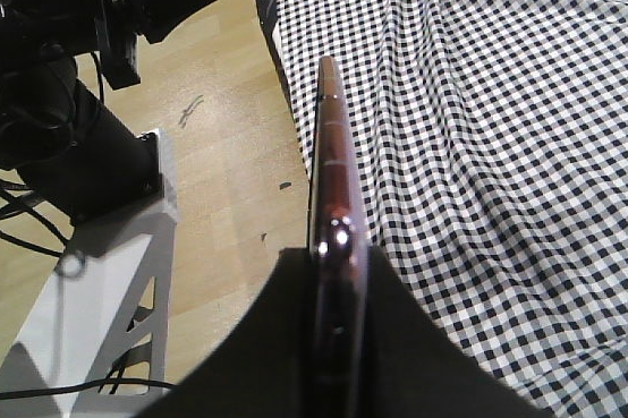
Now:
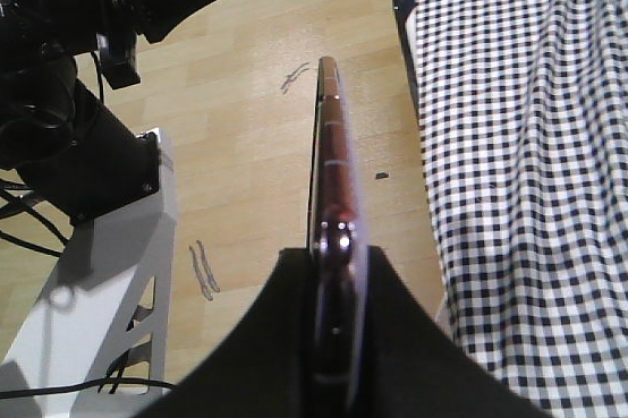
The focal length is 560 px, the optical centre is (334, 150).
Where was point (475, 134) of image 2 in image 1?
hidden
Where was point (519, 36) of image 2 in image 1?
[367, 29]
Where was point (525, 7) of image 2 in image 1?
[369, 4]
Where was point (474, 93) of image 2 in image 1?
hidden
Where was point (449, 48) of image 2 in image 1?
[310, 50]
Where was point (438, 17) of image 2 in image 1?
[298, 25]
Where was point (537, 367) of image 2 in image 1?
hidden
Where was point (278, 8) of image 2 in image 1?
[166, 49]
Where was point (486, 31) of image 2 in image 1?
[340, 29]
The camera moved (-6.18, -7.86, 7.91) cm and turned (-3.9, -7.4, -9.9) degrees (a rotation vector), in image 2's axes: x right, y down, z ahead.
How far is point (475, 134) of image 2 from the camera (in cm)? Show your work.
In image 1: hidden, so can't triangulate
Depth ~ 78.9 cm
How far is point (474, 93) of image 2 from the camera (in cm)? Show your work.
In image 1: hidden, so can't triangulate
Depth ~ 84.0 cm
